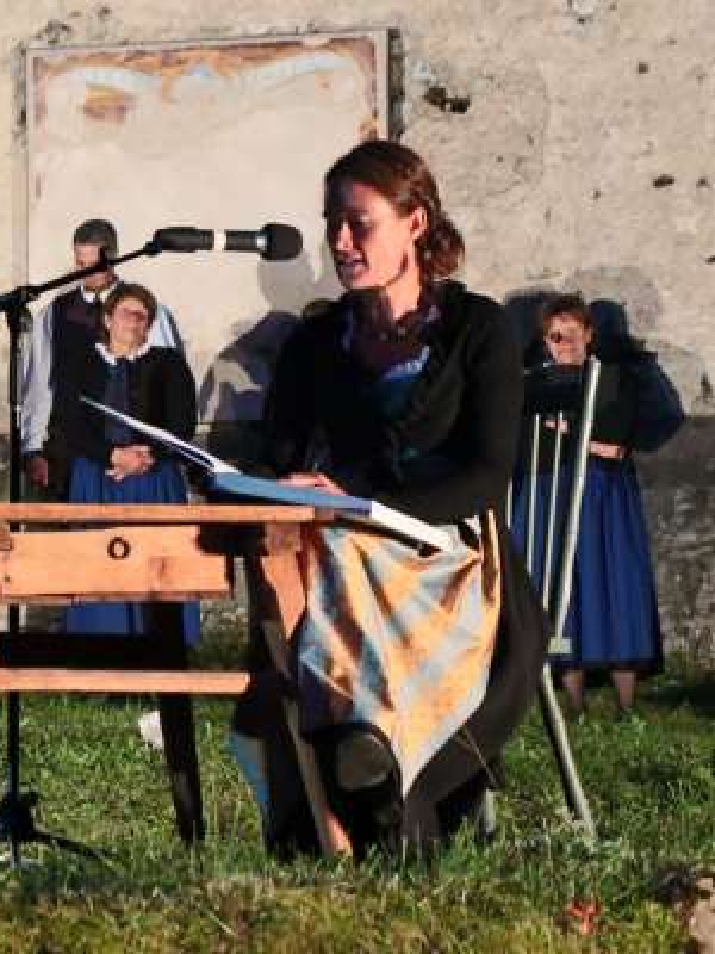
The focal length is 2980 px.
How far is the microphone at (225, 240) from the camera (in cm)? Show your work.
Edge pixels: (147, 242), (303, 241)
Physical size parallel to the image plane ≈ 31.0 cm
Size in the image = √((303 - 147)² + (242 - 241)²) = 156 px
Distance from the camera = focal length · physical size / size in the image = 2980 · 31.0 / 156 = 592.2 cm
